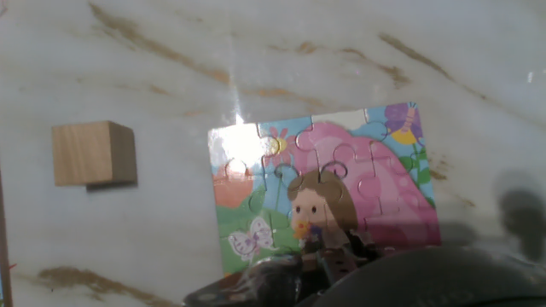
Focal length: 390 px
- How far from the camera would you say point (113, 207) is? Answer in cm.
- 21.7 cm.
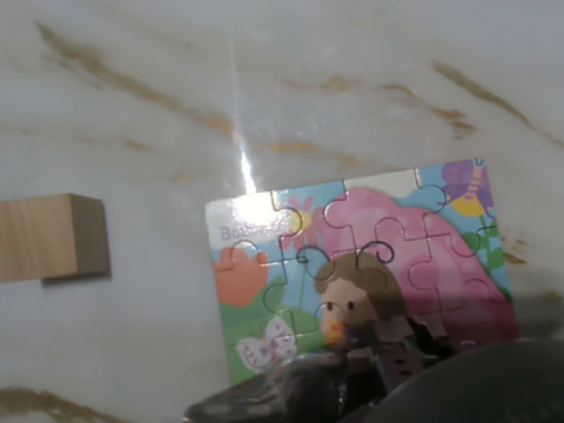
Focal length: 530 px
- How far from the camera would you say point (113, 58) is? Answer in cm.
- 23.3 cm.
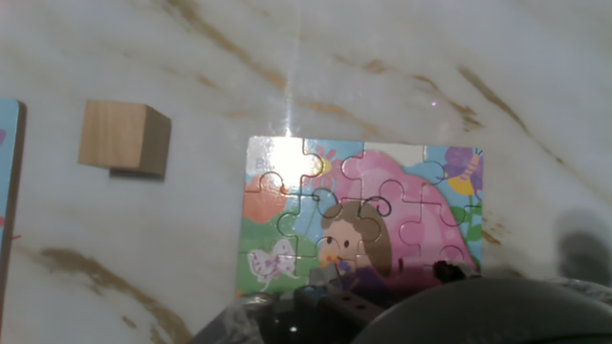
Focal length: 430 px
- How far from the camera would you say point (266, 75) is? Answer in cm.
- 22.9 cm.
